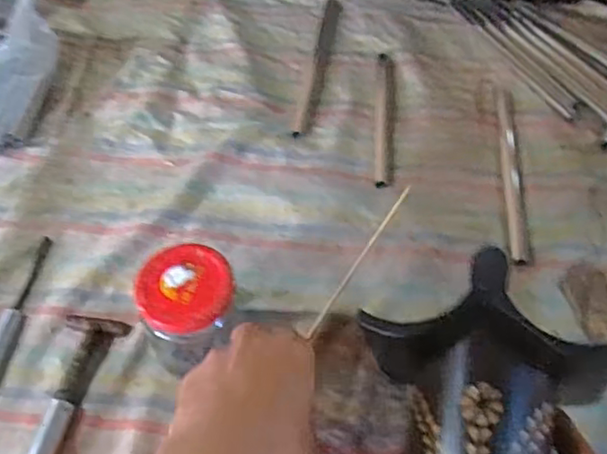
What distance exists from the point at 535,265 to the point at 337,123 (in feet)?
0.747

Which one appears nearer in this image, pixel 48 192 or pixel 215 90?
pixel 48 192

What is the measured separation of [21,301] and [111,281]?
7.1 cm

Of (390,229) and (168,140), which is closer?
(390,229)

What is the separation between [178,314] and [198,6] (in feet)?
1.495

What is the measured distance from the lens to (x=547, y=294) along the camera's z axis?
0.493 meters

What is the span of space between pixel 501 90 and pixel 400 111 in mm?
105

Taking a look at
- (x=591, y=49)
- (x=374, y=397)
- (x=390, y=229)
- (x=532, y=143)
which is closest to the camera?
(x=374, y=397)

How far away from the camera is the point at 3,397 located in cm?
44.1

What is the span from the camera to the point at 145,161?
0.577m

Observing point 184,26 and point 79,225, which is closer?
point 79,225

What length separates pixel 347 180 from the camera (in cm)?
55.8

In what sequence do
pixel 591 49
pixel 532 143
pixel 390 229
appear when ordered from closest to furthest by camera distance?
pixel 390 229
pixel 532 143
pixel 591 49

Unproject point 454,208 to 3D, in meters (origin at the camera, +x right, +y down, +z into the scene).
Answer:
(0.131, -0.016, 0.540)

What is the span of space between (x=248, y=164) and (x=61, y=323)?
0.210 metres

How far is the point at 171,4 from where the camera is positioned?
0.719 metres

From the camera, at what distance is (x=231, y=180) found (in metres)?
0.554

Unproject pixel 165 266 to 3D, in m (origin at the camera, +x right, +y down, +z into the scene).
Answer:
(-0.091, 0.026, 0.407)

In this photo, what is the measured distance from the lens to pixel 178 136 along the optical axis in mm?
594

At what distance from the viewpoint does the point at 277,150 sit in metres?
0.583

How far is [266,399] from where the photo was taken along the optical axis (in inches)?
13.08

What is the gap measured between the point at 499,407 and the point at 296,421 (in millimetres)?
112

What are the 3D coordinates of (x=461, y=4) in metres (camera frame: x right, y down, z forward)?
(0.180, -0.255, 0.707)
